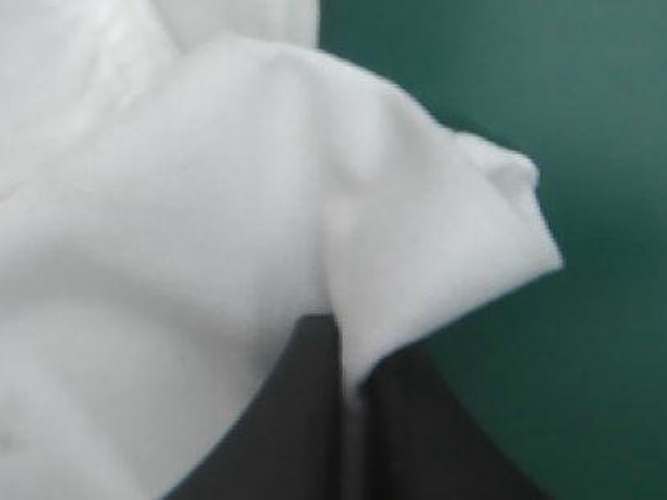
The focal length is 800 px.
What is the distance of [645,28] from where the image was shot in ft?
0.41

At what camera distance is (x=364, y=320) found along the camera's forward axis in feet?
0.37

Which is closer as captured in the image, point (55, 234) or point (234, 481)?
point (234, 481)

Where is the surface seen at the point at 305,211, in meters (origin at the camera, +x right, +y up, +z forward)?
(-0.004, 0.006, 0.129)

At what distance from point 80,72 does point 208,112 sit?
26 millimetres

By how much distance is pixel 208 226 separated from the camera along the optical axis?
133mm

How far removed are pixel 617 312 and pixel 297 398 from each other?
0.230 ft

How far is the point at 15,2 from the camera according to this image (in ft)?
0.44

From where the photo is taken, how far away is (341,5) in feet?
0.42

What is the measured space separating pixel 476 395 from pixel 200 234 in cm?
5.7

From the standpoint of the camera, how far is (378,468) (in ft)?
0.31

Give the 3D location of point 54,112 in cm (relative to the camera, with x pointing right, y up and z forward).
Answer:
(-4.9, 2.4, 14.0)

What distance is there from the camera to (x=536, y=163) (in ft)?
0.43

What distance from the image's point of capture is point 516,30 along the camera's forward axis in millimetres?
125

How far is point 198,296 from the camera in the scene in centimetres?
13.8

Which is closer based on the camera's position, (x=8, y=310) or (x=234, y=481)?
(x=234, y=481)

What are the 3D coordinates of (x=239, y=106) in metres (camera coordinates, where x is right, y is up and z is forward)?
(-0.015, 0.023, 0.128)

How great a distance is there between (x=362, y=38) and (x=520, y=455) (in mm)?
80

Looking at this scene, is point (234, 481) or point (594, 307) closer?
point (234, 481)

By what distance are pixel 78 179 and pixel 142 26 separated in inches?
1.09
